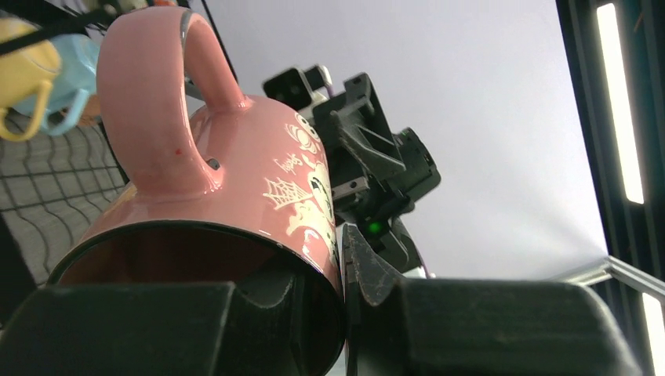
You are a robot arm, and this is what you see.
Camera-wise, the spot at pixel (81,229) or the spot at pixel (499,193), which is closer? spot at pixel (81,229)
In three-dimensional space, how far apart are the spot at pixel (445,223) and the spot at pixel (618,183) (centimeters)? Just the number. 219.7
Find the depth of the spot at pixel (266,207). In centimeters, please. Just the number. 9.7
Quick one: the spot at pixel (36,254) or the spot at pixel (445,223), which is farther out from the camera? spot at pixel (445,223)
